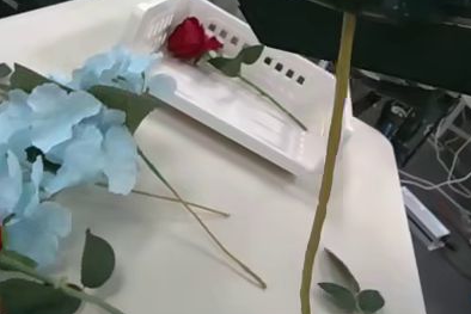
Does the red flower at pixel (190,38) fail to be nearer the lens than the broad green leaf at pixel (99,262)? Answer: yes
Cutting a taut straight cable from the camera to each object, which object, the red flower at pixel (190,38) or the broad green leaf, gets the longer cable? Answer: the red flower
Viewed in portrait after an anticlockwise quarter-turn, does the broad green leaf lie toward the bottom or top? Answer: bottom
